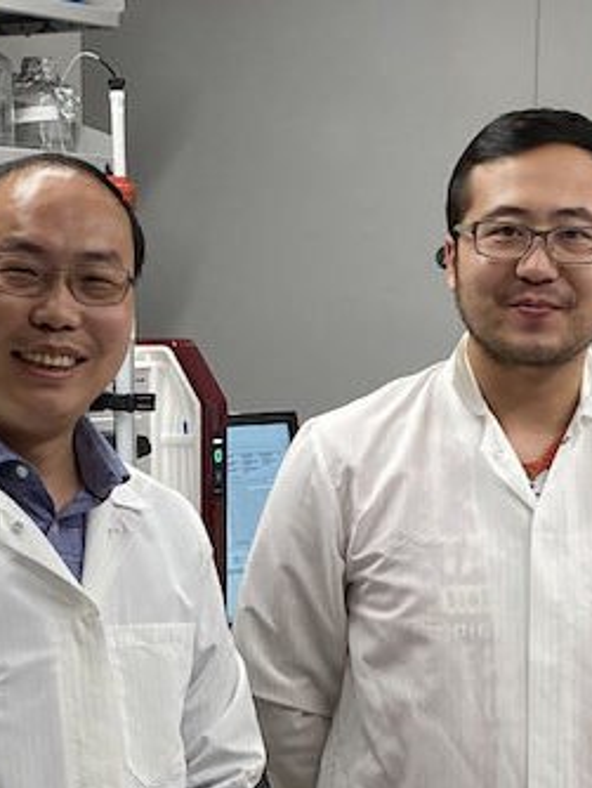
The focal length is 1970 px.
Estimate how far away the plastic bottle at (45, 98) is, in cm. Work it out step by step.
Edges: (45, 58), (45, 151)
Physical size ~ 13.0 cm
Apparent size = 151 - 58 = 93 px
Depth = focal length * physical size / apparent size = 1970 * 13.0 / 93 = 275.4 cm
